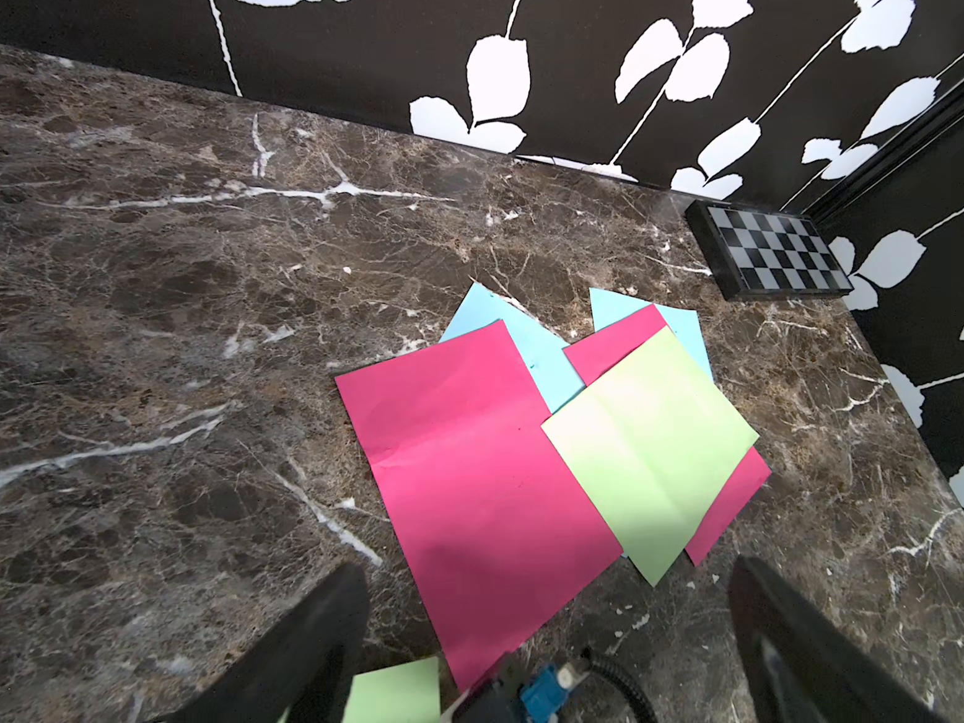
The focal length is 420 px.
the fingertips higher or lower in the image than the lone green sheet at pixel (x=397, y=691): higher
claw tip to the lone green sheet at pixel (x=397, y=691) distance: 12.2cm
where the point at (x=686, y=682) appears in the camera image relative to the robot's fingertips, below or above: below
